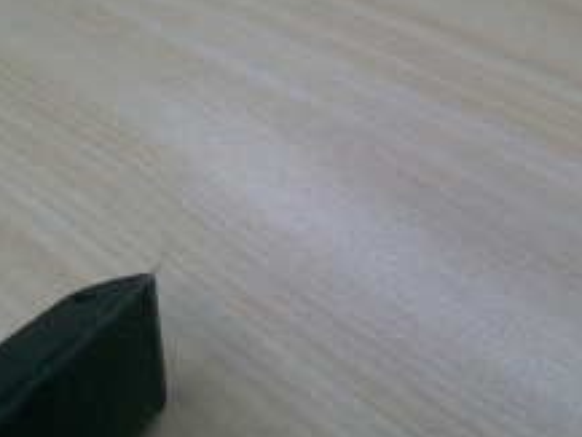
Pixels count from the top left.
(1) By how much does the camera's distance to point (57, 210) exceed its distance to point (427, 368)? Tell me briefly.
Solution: Around 28 mm deeper.
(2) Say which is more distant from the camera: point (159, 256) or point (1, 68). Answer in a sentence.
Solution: The farther one is point (1, 68).
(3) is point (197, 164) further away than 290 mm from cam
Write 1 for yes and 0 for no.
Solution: 0
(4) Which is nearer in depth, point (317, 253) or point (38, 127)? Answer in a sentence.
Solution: The nearer one is point (317, 253).
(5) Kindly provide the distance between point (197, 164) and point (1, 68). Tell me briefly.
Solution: About 56 mm apart.
